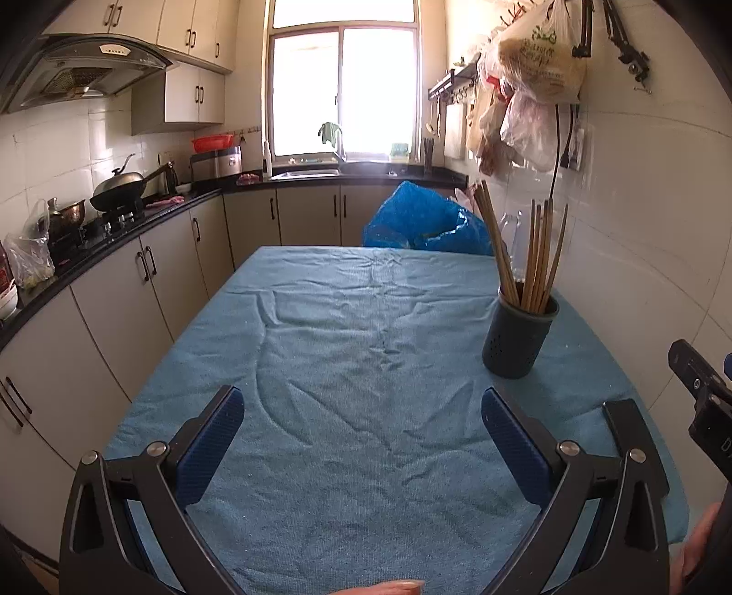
Operator: Estimate the camera's range to the spot at [432, 477].
Robot: 21.3cm
Operator: Is the distance from the camera to the spot at [514, 227] greater than the distance to the spot at [277, 89]?
Robot: nope
Operator: checking depth order, the spot at [421, 393] or the blue plastic bag nearer the camera?
Robot: the spot at [421, 393]
Operator: Is there a dark round holder in view?
Robot: yep
